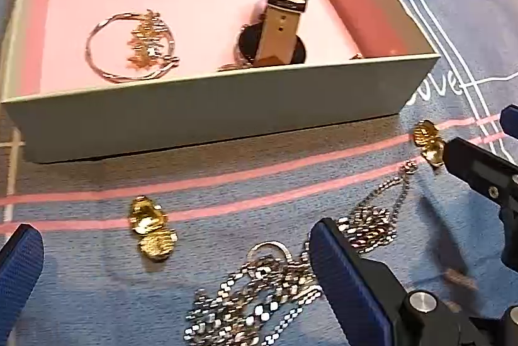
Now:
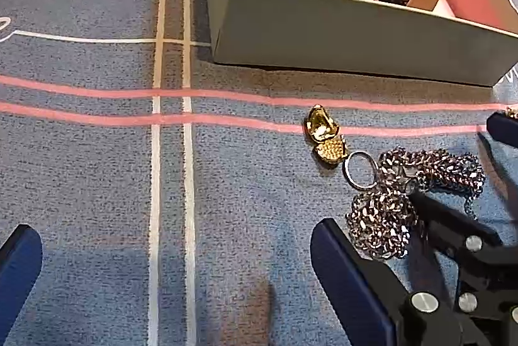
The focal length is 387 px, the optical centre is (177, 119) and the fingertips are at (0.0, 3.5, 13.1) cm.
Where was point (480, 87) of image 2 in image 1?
[379, 118]
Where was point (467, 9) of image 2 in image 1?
[362, 24]
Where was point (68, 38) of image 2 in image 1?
out of view
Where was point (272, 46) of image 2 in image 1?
[84, 143]
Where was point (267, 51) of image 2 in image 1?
[80, 148]
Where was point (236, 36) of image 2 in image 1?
[39, 142]
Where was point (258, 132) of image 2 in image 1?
[78, 233]
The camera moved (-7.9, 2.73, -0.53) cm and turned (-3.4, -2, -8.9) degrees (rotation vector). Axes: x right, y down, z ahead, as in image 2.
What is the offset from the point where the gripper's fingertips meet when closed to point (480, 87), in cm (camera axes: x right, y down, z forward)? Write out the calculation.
In image 1: (379, 118)
Lens distortion: too large to triangulate
Depth by eye ≈ 19.5 cm
Right of the camera ≈ 19.9 cm
Down from the camera ≈ -2.1 cm
Offset = (right, down, depth) − fingertips = (19.9, -2.1, 19.5) − (0.0, 3.5, 13.1) = (19.9, -5.6, 6.4) cm
If I closed now, would that point be between the fingertips? no
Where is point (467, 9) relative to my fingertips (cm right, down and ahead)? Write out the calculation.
In image 1: (362, 24)
Lens distortion: too large to triangulate
Depth by eye ≈ 21.4 cm
Right of the camera ≈ 21.2 cm
Down from the camera ≈ -8.0 cm
Offset = (right, down, depth) − fingertips = (21.2, -8.0, 21.4) − (0.0, 3.5, 13.1) = (21.2, -11.5, 8.3) cm
If I closed now, would that point be between the fingertips? no
